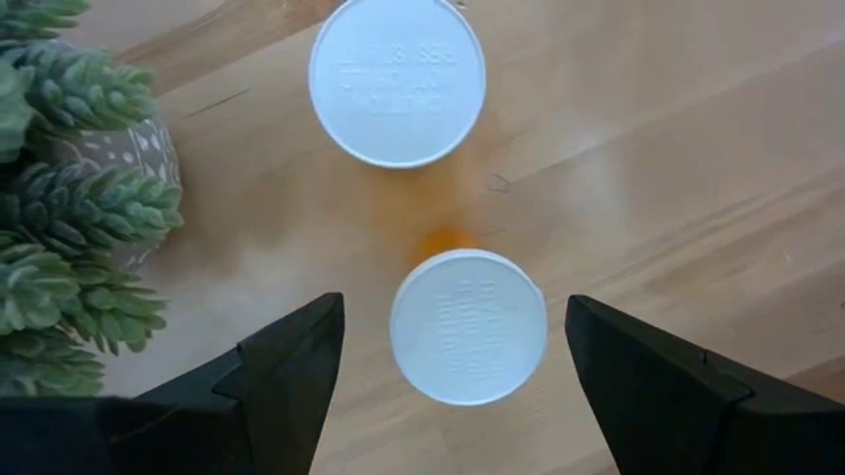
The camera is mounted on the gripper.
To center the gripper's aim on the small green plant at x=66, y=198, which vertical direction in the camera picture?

Up.

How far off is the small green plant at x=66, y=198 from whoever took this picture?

Approximately 9.3 cm.

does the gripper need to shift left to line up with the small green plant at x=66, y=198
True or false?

True.

